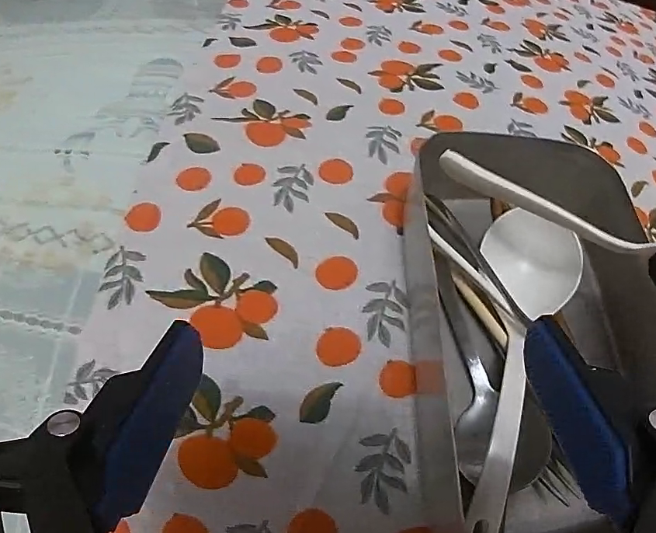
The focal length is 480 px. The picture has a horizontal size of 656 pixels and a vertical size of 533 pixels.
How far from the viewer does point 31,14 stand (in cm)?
41.8

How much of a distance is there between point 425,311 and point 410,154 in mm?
138

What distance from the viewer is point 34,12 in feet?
1.378

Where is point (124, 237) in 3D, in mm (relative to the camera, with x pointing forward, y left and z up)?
(256, 116, 14)

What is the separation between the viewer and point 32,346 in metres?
0.221

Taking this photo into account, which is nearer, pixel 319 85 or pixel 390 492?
pixel 390 492

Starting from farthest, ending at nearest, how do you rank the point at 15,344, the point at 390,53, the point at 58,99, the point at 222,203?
the point at 390,53
the point at 58,99
the point at 222,203
the point at 15,344

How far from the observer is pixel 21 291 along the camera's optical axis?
0.238 m

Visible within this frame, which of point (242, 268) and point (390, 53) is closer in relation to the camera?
point (242, 268)

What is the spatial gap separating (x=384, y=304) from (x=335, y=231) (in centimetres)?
5.2

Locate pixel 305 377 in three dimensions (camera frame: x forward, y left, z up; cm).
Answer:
(22.0, 1.1, -5.2)

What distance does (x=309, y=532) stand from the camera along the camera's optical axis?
180 millimetres

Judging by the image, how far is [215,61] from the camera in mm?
357

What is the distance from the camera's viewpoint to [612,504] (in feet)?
0.210

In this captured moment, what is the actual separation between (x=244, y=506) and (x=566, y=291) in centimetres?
18.2

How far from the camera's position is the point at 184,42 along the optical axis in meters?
0.378

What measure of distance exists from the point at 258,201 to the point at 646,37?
0.553m

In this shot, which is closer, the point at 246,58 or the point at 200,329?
the point at 200,329

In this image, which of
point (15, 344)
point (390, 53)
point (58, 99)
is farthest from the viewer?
point (390, 53)

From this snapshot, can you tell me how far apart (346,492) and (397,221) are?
154 mm

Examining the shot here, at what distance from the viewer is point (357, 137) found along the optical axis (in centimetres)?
31.3

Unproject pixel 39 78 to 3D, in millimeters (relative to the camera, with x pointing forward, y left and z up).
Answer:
(349, 264, 157)

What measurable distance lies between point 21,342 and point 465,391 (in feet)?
0.762
